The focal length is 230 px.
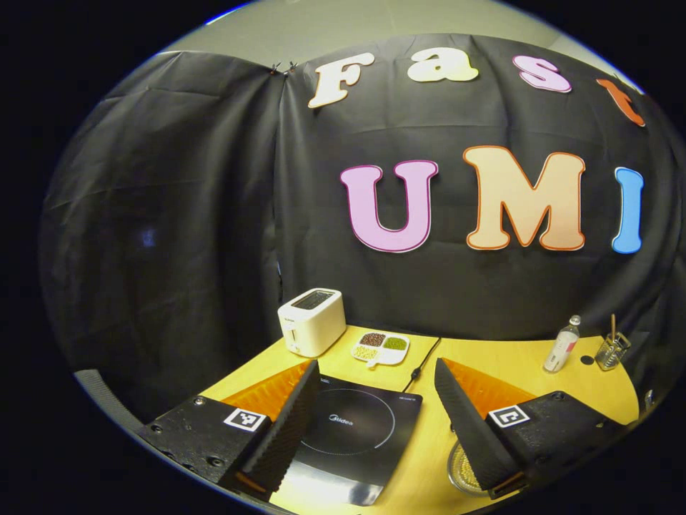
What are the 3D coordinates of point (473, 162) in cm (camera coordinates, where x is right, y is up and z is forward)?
(32.6, 28.4, 47.2)

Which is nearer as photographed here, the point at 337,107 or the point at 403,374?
the point at 403,374

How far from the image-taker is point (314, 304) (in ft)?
2.155

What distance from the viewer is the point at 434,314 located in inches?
25.80

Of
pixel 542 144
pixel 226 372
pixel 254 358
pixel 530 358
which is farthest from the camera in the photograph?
pixel 226 372

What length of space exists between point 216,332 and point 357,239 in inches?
24.34

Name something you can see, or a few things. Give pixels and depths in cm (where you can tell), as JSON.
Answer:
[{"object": "black induction cooktop", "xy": [346, 435]}, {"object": "small bottle", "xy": [562, 347]}, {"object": "wire utensil holder", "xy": [612, 350]}, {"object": "pot", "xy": [458, 469]}, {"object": "white toaster", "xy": [312, 322], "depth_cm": 58.9}]

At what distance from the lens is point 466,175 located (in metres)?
0.499

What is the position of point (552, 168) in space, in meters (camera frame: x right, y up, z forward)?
(0.530, 0.277, 0.360)

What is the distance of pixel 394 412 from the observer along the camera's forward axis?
329mm

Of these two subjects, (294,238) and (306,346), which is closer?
(306,346)

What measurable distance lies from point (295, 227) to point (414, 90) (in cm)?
68.6

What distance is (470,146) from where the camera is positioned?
1.538 ft

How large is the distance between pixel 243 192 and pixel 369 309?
66.9 centimetres

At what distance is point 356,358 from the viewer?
1.953ft

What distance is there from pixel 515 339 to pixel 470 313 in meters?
0.202

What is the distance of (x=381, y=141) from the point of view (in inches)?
23.62

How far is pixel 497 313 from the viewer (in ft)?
1.801
